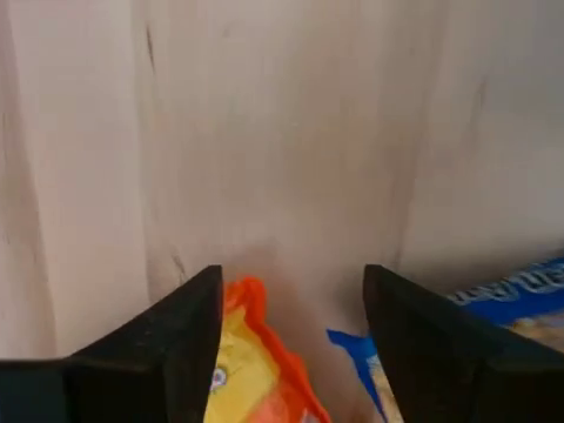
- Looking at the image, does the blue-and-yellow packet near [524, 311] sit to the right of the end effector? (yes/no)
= yes
